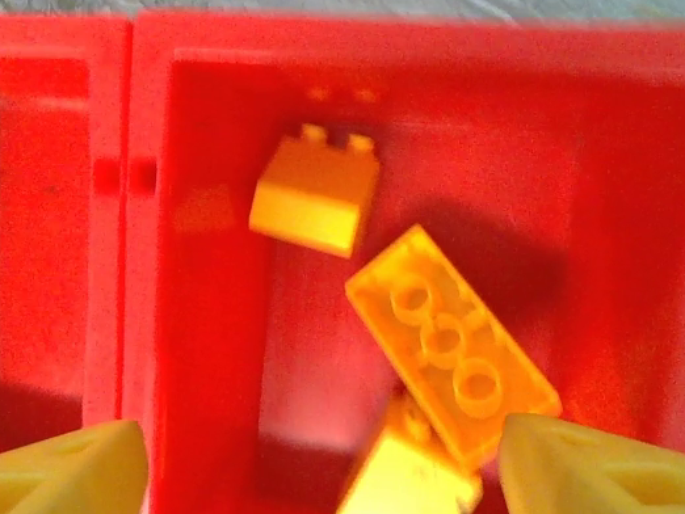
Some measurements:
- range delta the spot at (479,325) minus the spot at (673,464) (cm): 7.9
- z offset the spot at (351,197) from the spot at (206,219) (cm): 2.1
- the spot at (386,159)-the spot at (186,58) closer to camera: spot at (186,58)
